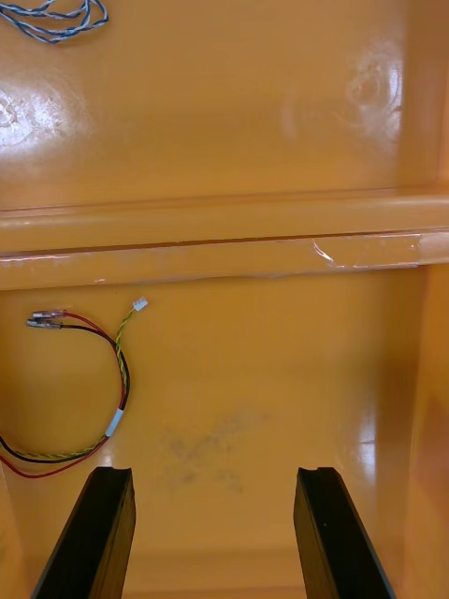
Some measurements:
Would you say the spot at pixel [184, 61] lies more than 400 mm from where the camera is? Yes or no? -> no
What's the z-distance of the spot at pixel [181, 243] from the camera in millimeters? Answer in a sentence. -> The estimated depth of the spot at pixel [181, 243] from the camera is 165 mm.
From this vantage point, how far off is the spot at pixel [23, 24] in millimeters? Answer in a sentence. -> Along the camera's viewing axis, the spot at pixel [23, 24] is 196 mm out.
Distance of the spot at pixel [139, 359] relative to the spot at pixel [23, 24] in millimeters? Answer in a sentence. -> A straight line from the spot at pixel [23, 24] to the spot at pixel [139, 359] would be 201 mm long.
Let me check the distance from the spot at pixel [228, 134] to the spot at pixel [175, 258]. (Unit: millimeters) Answer in a sentence. -> The spot at pixel [228, 134] and the spot at pixel [175, 258] sit about 93 mm from each other.
